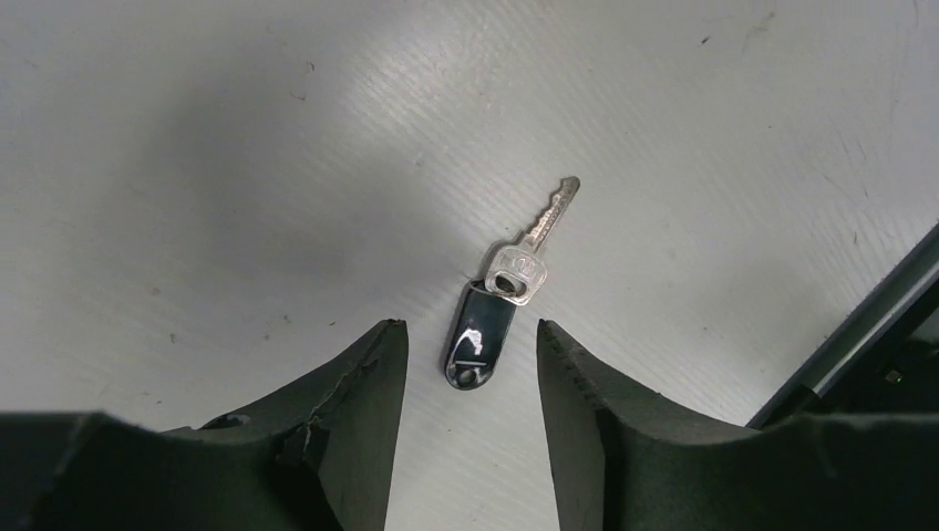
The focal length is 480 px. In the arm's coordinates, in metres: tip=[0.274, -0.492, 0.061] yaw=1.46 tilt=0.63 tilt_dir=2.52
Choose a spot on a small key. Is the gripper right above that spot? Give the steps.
Small key: pixel (516, 273)
Where the gripper would land: (444, 294)
Error right in the image ~ 0.027 m
Error up in the image ~ 0.006 m
Image right, in the arm's axes = (cos(yaw), sin(yaw)) = (cos(1.46), sin(1.46)) = (0.111, 0.994)
Image up, in the arm's axes = (-sin(yaw), cos(yaw)) = (-0.994, 0.111)
Move = error right * image right + error up * image up = 0.027 * (0.111, 0.994) + 0.006 * (-0.994, 0.111) = (-0.003, 0.028) m
New position = tip + move = (0.274, -0.492) + (-0.003, 0.028) = (0.271, -0.464) m
Length of the move = sqrt((-0.003)**2 + 0.028**2) = 0.028 m
Lined up (within 0.02 m)? 0.028 >= 0.02, so no
